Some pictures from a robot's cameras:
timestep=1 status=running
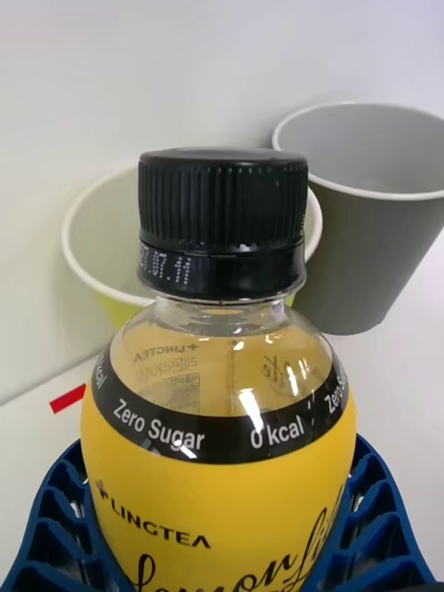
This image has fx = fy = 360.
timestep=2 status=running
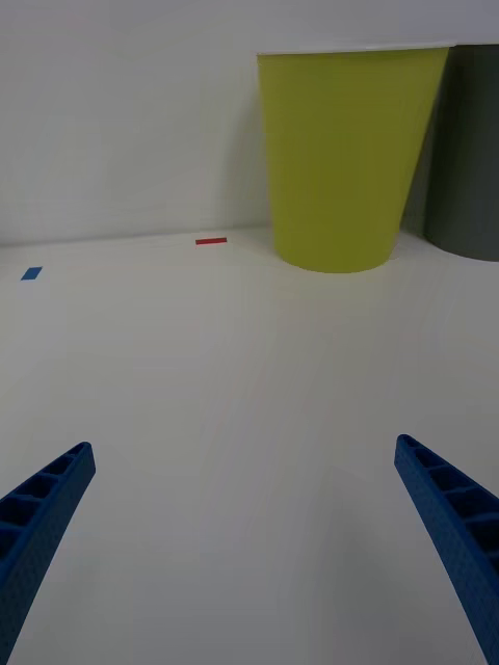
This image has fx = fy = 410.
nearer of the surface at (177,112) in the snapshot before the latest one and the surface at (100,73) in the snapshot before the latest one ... the surface at (100,73) in the snapshot before the latest one
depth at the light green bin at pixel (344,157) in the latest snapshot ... 41.7 centimetres
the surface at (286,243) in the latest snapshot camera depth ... 52.2 centimetres
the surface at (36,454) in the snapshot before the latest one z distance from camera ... 39.0 centimetres
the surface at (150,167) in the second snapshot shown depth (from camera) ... 56.7 centimetres
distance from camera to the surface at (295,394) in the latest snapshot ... 33.0 centimetres
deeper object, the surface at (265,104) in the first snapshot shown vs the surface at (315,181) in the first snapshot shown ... the surface at (265,104) in the first snapshot shown
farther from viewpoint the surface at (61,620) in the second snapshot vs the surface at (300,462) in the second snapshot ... the surface at (300,462) in the second snapshot
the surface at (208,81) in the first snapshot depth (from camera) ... 33.6 centimetres
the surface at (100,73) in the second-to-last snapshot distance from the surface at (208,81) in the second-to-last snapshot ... 10.2 centimetres
